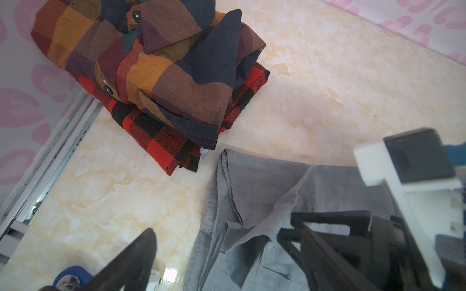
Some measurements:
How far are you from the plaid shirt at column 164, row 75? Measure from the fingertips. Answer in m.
0.171 m.
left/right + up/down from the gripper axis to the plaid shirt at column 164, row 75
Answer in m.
Left: 0.069 m and up: 0.071 m.
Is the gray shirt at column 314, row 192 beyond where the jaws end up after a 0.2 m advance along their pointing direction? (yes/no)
No.
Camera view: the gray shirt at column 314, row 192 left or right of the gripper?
Right.
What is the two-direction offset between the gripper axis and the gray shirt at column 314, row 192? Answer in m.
Right: 0.142 m and down: 0.090 m.
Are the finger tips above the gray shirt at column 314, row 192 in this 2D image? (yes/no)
No.
